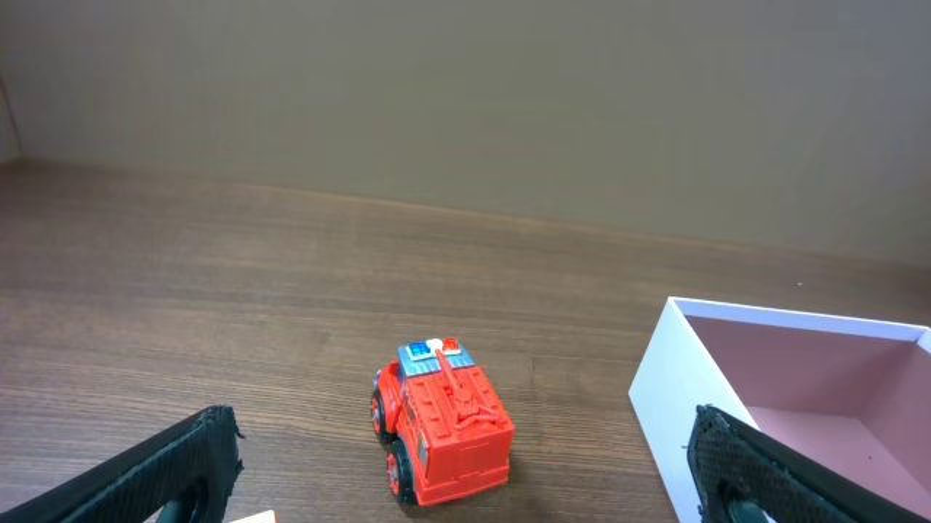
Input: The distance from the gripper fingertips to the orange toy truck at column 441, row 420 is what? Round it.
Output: Distance is 14 cm.
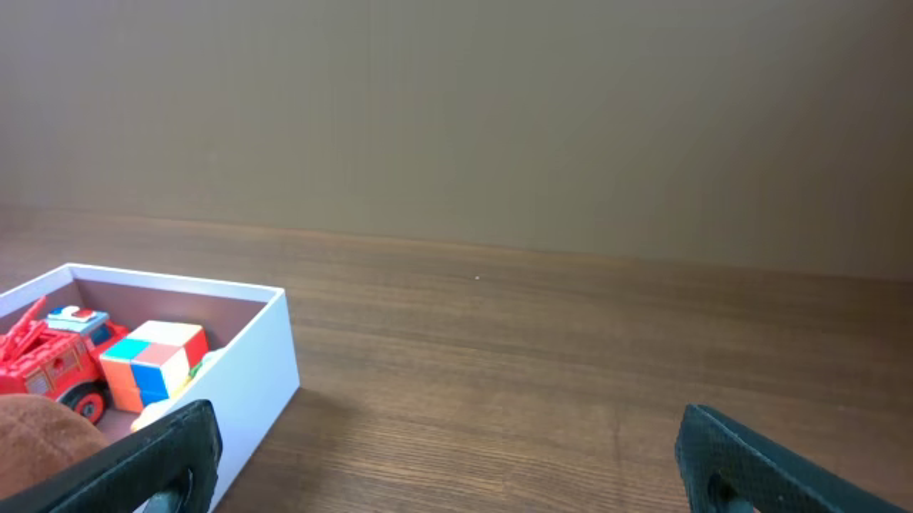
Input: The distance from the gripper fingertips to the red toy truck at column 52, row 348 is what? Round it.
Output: Distance is 34 cm.
